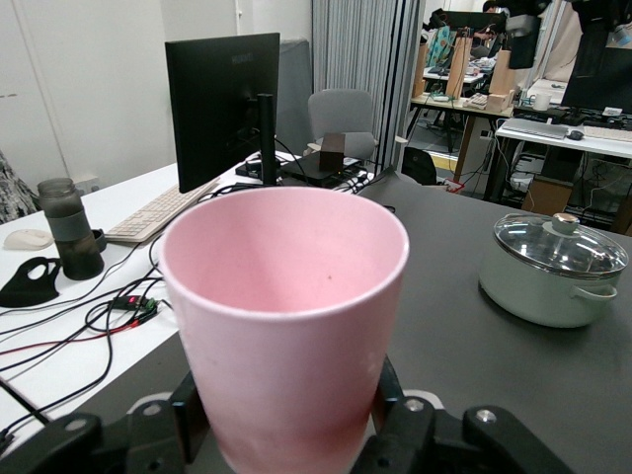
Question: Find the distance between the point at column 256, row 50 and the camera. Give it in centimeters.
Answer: 100.0 centimeters

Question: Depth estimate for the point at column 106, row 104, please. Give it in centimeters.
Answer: 217.7 centimeters

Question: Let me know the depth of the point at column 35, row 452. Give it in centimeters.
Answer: 9.4 centimeters

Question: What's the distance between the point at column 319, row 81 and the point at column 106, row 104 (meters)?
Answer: 1.308 meters

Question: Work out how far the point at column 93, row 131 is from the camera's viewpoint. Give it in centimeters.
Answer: 216.0 centimeters

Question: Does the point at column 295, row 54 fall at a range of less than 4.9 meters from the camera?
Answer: yes

